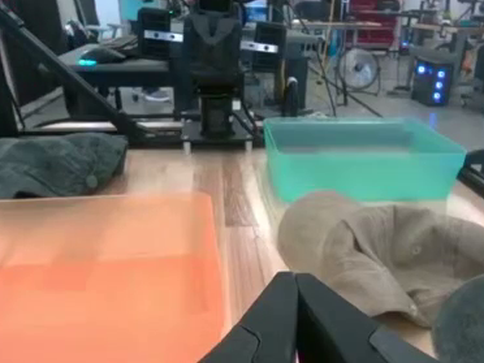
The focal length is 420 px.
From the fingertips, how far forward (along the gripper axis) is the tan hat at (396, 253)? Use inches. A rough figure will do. 11 inches.
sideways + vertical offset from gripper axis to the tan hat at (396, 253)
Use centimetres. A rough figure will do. 13 centimetres to the right, then 12 centimetres down.
